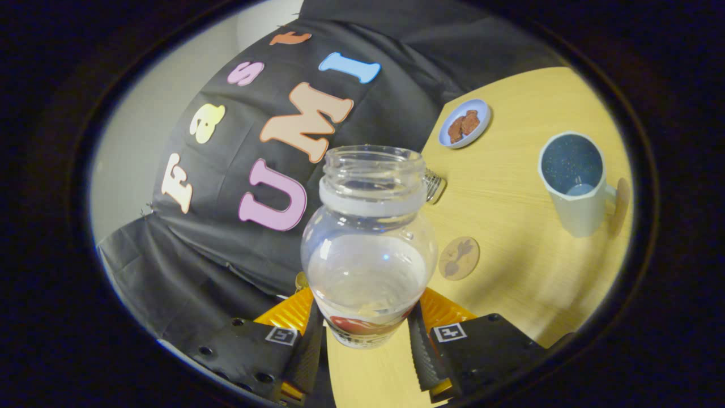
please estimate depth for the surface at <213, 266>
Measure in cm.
Maybe 64.6 centimetres.

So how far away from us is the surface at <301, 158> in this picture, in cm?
I'd say 67.9 centimetres.

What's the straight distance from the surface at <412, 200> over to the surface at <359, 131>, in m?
Around 0.720 metres, point to point.

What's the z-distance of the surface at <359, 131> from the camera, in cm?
Depth: 68.7 centimetres.

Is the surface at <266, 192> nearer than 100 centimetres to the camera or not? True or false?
True.

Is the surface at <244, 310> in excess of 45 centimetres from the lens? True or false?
True.

